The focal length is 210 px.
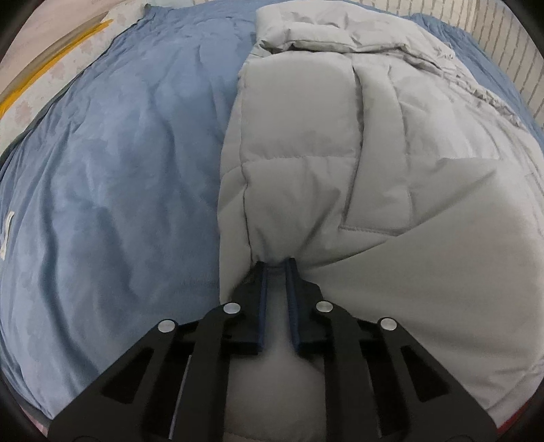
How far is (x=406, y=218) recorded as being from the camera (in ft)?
0.351

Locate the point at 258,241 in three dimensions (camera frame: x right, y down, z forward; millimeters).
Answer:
(-8, 12, 124)

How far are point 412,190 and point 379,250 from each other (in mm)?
46

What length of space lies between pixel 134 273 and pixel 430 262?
0.628ft

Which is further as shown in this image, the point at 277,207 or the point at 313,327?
the point at 277,207

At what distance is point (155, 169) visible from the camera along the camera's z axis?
0.164m

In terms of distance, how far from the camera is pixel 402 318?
8.8 cm

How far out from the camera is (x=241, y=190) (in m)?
0.133

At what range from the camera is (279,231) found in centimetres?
12.3

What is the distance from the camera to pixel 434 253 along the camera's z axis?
0.092m

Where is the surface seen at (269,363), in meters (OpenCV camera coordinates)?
(-0.001, 0.058, 0.073)

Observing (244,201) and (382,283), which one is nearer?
(382,283)

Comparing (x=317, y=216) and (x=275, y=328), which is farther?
(x=317, y=216)

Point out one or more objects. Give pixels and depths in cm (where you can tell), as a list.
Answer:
- blue bed cover [119,169]: 16.5 cm
- yellow strip [51,64]
- pale grey puffer jacket [340,135]

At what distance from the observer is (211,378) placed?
46 millimetres

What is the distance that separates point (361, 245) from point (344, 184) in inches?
1.53

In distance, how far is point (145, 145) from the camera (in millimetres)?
178

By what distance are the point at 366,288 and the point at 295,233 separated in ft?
0.168
